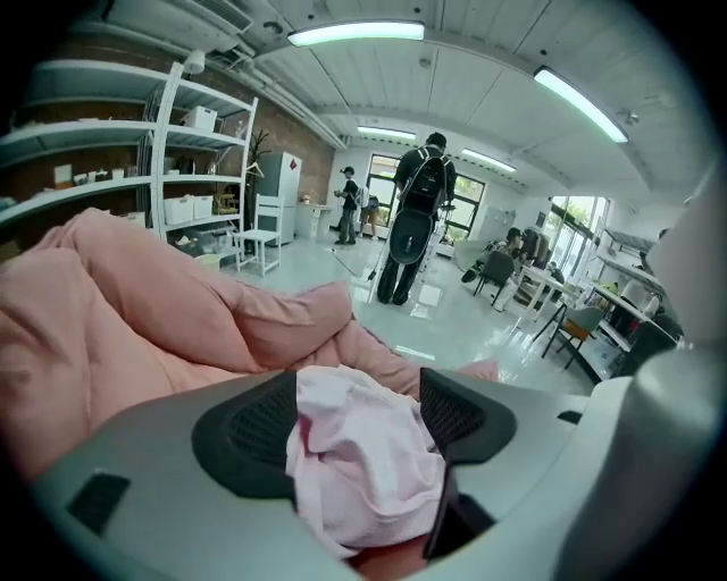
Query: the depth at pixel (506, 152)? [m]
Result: 2.99 m
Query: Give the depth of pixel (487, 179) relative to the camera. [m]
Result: 5.00 m
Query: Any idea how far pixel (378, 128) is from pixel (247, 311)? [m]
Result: 5.42 m
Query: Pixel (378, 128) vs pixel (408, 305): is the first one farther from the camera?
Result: yes
